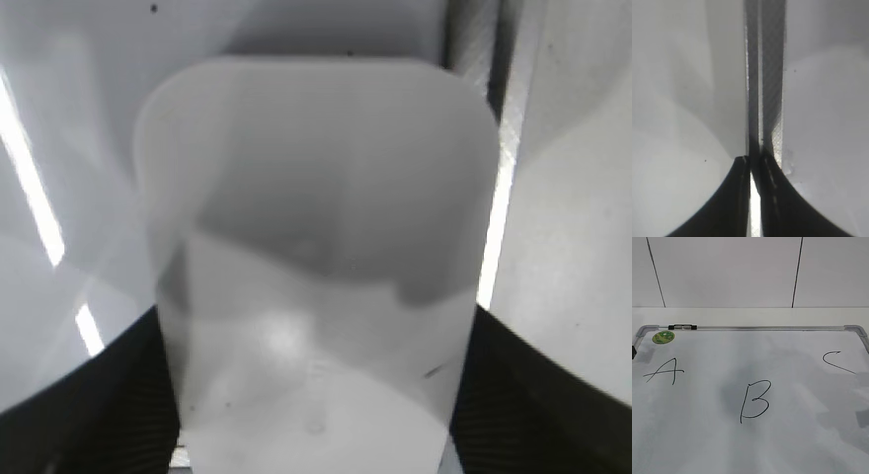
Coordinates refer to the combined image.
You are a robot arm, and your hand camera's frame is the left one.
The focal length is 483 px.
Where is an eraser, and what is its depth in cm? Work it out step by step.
Position in the image: (317, 247)
Endpoints: (157, 264), (480, 264)
Span in pixels = 480 - 157 = 323 px
Real span ≈ 6.0 cm
Depth = focal length × real span / span in pixels = 483 × 6.0 / 323 = 9.0 cm
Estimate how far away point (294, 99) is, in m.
0.080
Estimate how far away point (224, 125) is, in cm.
8.2
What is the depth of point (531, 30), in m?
0.102
